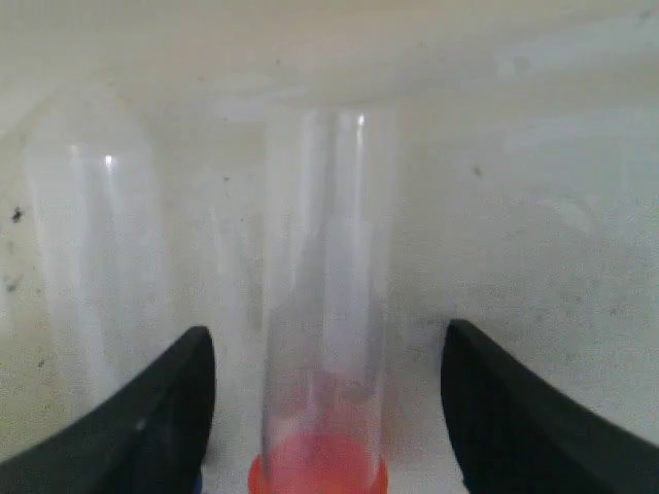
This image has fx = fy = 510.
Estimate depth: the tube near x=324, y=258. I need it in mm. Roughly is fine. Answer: 122
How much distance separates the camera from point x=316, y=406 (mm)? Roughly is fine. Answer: 133
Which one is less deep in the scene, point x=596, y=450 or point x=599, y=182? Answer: point x=596, y=450
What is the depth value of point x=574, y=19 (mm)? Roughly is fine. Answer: 98
